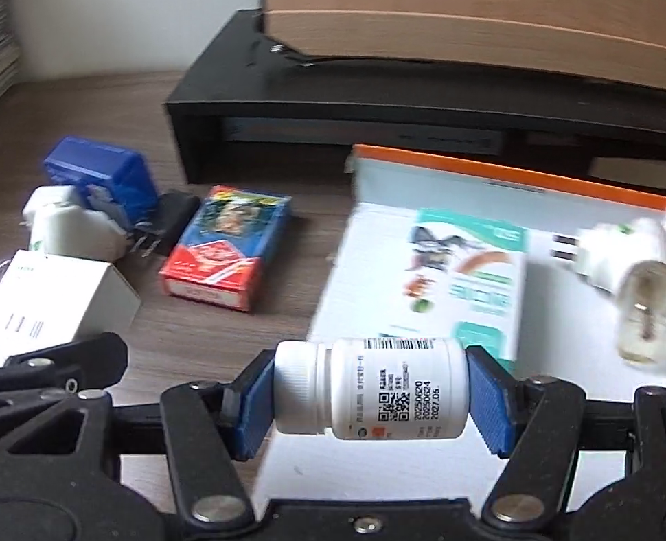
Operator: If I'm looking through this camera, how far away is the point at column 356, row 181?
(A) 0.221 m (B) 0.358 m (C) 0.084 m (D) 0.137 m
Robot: B
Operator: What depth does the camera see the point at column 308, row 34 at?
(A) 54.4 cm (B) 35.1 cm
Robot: B
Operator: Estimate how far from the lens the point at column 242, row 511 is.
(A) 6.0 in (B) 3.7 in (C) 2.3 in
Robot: C
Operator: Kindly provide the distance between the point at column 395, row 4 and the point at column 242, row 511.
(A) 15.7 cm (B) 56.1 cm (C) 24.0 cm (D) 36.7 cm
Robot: D
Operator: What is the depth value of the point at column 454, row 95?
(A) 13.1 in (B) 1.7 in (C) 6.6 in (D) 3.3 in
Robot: A
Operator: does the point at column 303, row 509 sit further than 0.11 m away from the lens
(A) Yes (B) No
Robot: B
